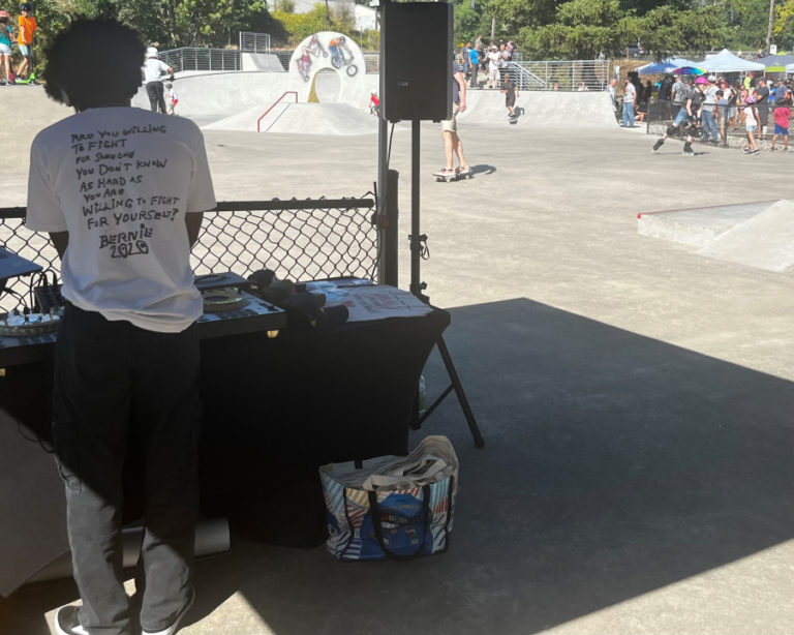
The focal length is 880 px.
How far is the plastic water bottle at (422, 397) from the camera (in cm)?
506.2
